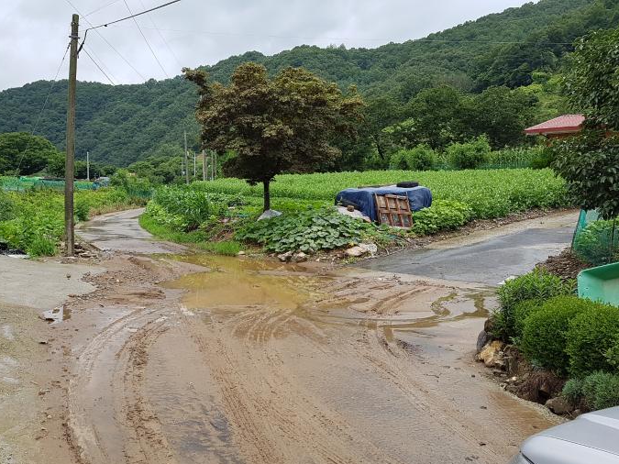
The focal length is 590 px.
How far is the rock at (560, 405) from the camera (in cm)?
584.4
